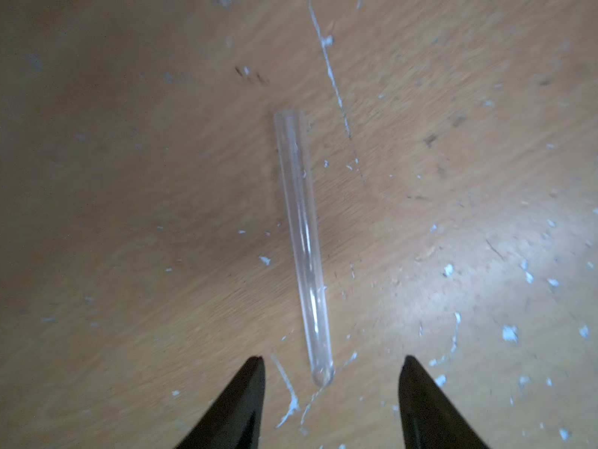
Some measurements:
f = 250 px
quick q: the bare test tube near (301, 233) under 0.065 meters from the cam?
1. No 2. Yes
1.

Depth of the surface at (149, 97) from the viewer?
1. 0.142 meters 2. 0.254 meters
1.

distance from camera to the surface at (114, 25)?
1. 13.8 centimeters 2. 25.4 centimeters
1.

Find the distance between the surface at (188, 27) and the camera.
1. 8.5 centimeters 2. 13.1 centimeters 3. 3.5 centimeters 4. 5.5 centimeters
2.

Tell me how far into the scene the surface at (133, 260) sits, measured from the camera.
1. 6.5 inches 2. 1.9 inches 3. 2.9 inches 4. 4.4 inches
1.

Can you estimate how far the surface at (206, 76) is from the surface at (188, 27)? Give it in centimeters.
2.2 centimeters.

